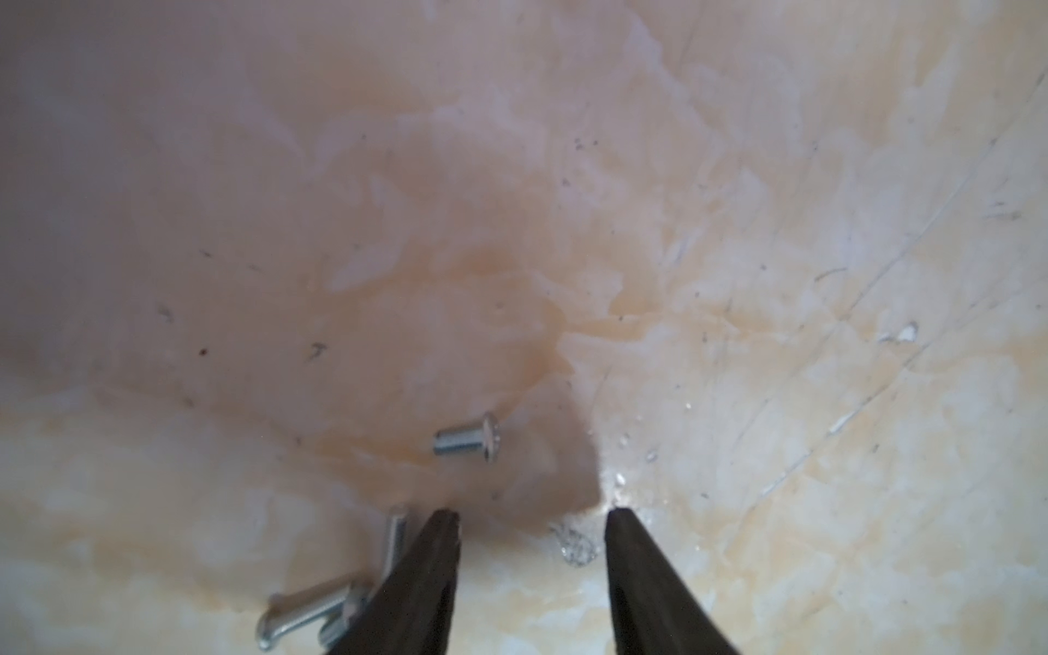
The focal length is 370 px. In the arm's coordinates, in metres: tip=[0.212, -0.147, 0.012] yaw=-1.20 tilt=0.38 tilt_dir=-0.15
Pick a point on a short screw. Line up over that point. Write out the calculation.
Short screw: at (468, 443)
Spot straight below the gripper: (525, 515)
Error right in the image ~ -0.014 m
Error up in the image ~ 0.021 m
Image right, in the arm's axes = (cos(yaw), sin(yaw)) = (cos(-1.20), sin(-1.20)) = (0.362, -0.932)
Image up, in the arm's axes = (-sin(yaw), cos(yaw)) = (0.932, 0.362)
Move = error right * image right + error up * image up = -0.014 * (0.362, -0.932) + 0.021 * (0.932, 0.362) = (0.015, 0.021) m
New position = tip + move = (0.212, -0.147) + (0.015, 0.021) = (0.227, -0.126) m
Length of the move = sqrt(0.015**2 + 0.021**2) = 0.026 m
Already lined up (within 0.02 m)? 0.026 >= 0.02, so no
